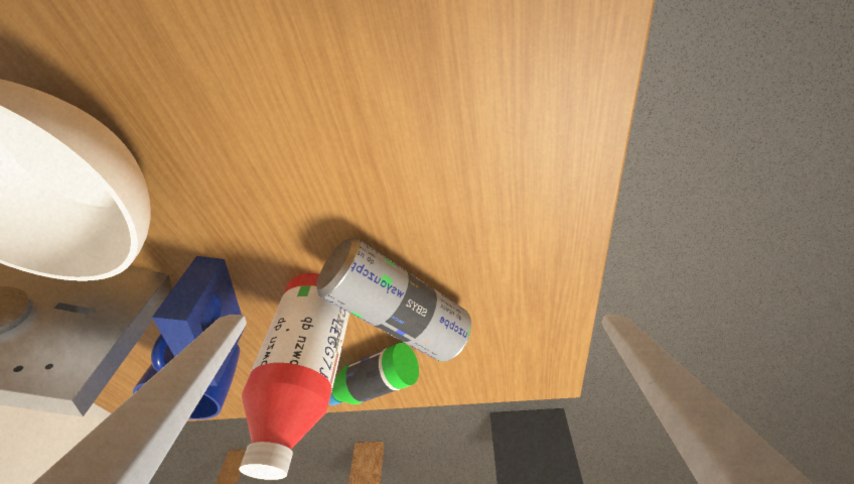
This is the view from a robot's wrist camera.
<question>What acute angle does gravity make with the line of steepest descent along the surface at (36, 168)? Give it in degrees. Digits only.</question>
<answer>90</answer>
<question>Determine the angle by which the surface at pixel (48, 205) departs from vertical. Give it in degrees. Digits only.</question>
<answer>39</answer>
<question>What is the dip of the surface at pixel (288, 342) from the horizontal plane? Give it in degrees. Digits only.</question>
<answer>90</answer>
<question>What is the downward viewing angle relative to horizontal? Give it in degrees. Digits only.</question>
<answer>49</answer>
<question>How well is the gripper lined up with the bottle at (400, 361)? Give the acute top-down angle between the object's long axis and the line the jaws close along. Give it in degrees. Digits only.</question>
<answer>37</answer>
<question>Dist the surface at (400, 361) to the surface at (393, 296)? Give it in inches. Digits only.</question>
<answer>5.0</answer>
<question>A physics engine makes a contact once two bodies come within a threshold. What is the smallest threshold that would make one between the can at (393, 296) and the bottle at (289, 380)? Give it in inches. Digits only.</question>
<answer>0.6</answer>
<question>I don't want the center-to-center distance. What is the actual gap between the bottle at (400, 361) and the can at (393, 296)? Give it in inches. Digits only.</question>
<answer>1.7</answer>
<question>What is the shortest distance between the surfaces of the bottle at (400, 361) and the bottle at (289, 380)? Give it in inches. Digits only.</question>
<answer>2.4</answer>
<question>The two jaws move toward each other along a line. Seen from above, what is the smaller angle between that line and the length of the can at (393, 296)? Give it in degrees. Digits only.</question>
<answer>43</answer>
